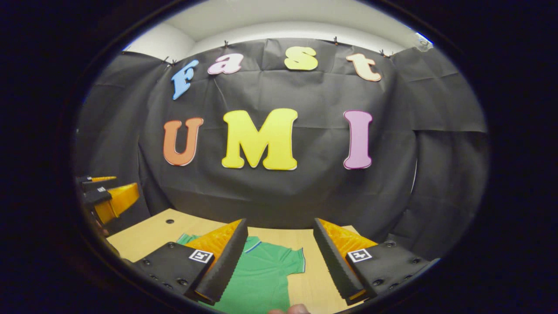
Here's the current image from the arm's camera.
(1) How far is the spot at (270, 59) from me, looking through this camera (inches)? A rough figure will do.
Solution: Looks like 23 inches.
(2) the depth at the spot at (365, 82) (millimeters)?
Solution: It's about 549 millimeters away.
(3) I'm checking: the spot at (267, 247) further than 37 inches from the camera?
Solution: no
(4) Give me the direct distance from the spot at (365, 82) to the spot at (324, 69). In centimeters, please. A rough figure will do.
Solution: approx 25 centimeters
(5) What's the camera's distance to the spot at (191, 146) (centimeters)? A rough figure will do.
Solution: Estimated at 63 centimeters.
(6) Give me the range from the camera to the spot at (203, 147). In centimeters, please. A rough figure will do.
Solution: Roughly 63 centimeters.
